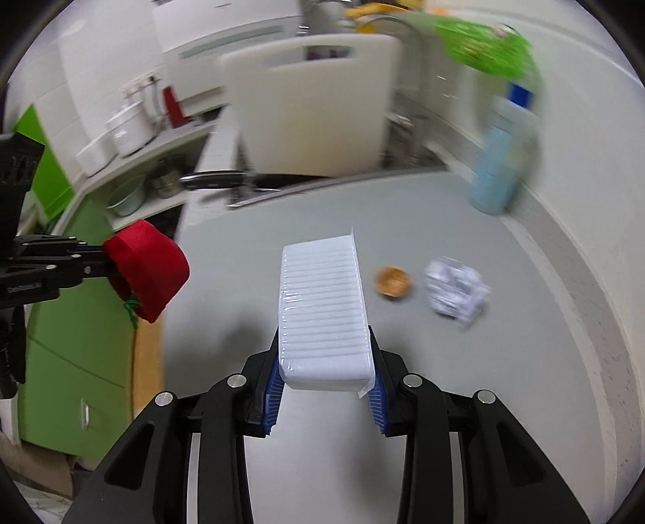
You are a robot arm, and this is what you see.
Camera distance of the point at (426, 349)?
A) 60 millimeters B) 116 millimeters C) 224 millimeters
C)

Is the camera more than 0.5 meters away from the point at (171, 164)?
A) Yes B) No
A)

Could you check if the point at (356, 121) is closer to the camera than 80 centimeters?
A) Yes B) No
A)

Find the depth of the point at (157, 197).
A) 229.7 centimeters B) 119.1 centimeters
B)

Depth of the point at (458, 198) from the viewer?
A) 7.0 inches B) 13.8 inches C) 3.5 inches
B)

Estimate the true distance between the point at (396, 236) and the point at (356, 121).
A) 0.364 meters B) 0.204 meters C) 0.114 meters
B)

